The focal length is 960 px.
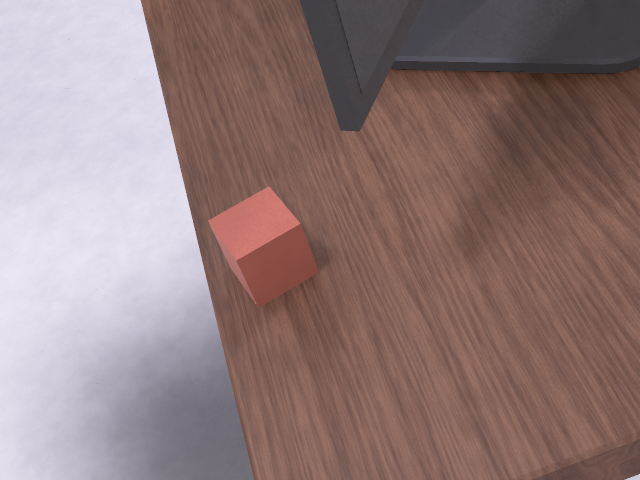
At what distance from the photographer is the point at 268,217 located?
1.498 feet

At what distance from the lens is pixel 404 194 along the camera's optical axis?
1.622 feet

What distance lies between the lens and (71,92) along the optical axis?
2.32 m

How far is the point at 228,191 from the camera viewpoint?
0.53m

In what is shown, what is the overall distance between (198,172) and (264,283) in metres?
0.12

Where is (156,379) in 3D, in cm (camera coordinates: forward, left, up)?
(162.2, 27.5, -23.5)

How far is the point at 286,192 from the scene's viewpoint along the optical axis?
51.9cm

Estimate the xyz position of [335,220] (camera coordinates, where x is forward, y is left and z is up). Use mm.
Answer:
(494, -8, 10)

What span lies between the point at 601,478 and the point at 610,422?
0.03 meters

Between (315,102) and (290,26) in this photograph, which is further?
(290,26)

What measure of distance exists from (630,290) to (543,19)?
19.8 centimetres

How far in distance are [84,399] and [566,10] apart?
4.181 ft

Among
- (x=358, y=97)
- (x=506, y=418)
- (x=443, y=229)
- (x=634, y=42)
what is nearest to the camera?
(x=358, y=97)

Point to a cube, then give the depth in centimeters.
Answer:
(264,246), 44.5 centimeters

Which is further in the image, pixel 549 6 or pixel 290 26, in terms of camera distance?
pixel 290 26

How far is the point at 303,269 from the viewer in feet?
1.53

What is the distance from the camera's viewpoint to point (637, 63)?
511 millimetres

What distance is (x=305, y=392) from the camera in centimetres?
42.4
